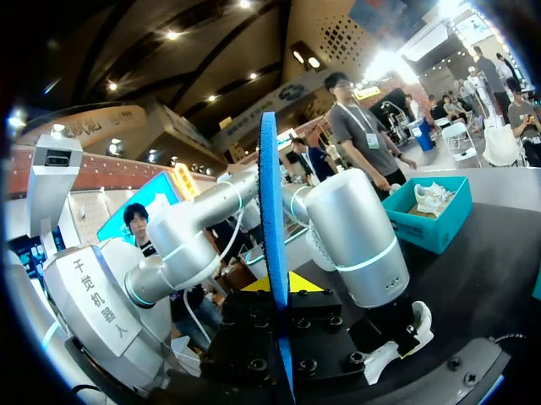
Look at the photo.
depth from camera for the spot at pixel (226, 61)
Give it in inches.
Around 154.5 inches.
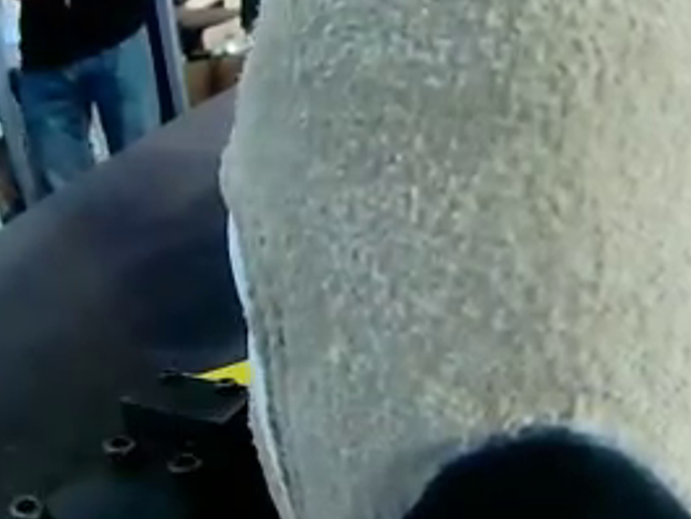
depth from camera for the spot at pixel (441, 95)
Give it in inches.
Around 1.7 inches.
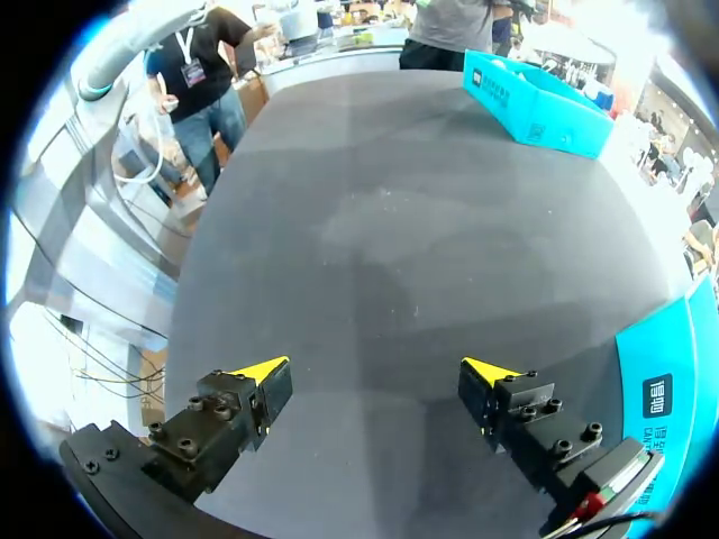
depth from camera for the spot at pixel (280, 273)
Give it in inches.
Around 10.9 inches.
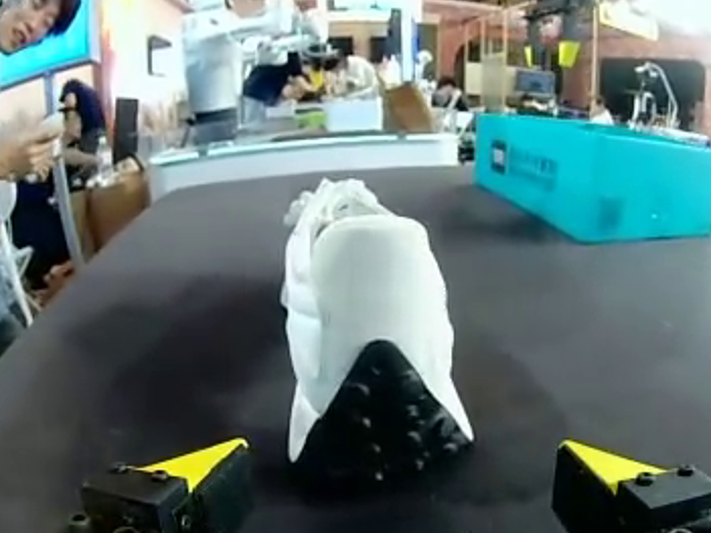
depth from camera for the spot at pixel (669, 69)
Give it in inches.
Around 169.3 inches.
